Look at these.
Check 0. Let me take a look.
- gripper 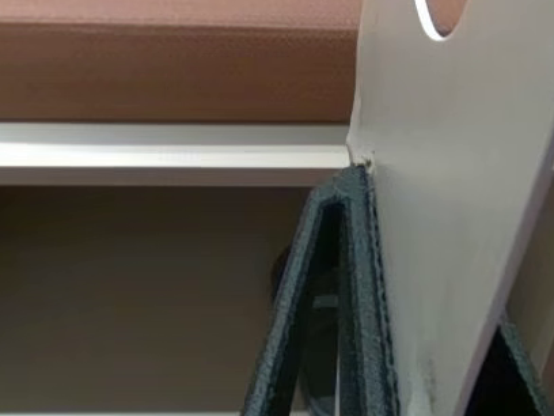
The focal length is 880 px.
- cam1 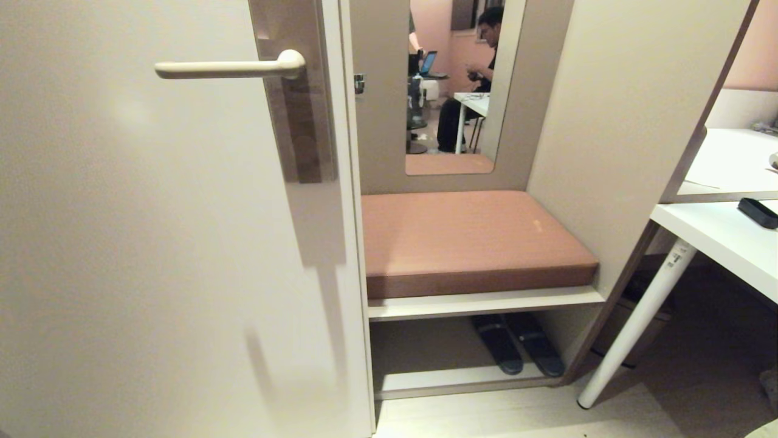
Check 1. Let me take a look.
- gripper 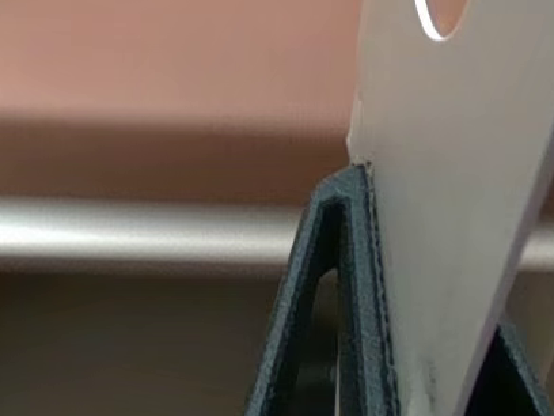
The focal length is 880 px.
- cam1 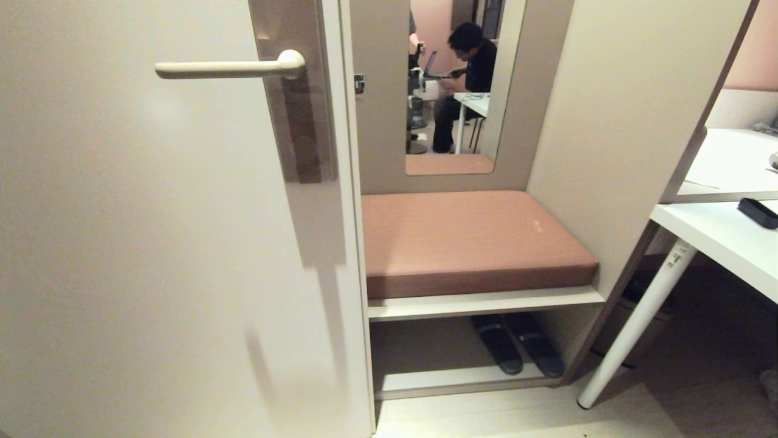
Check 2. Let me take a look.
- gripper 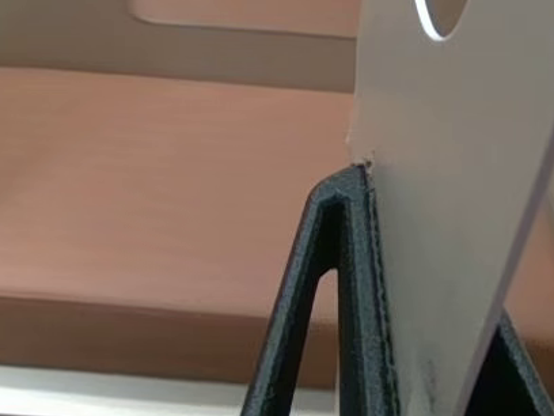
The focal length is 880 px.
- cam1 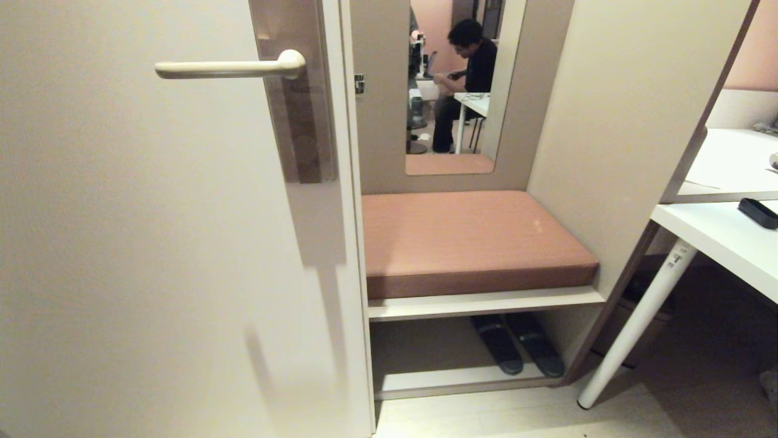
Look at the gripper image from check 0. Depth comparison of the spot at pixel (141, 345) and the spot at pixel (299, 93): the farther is the spot at pixel (141, 345).
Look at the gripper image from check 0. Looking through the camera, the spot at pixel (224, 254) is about 111.9 centimetres away.
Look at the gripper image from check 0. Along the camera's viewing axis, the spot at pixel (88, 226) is 115.5 centimetres out.
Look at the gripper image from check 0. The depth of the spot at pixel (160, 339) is 101.9 centimetres.
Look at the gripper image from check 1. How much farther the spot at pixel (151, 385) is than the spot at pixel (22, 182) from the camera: 32.9 centimetres.
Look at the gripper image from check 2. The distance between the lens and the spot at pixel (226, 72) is 114.1 centimetres.
